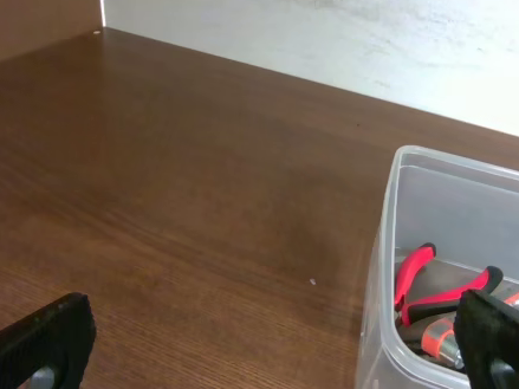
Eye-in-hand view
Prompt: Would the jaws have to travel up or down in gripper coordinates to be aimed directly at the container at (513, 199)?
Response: Down.

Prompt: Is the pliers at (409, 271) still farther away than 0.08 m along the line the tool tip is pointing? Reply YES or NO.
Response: YES.

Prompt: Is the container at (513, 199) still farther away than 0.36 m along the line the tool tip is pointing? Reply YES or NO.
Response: NO.

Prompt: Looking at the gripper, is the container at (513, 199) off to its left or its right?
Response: Right.

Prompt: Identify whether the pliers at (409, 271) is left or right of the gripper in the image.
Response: Right.

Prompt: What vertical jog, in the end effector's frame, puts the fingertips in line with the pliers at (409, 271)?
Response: 0.133 m down.

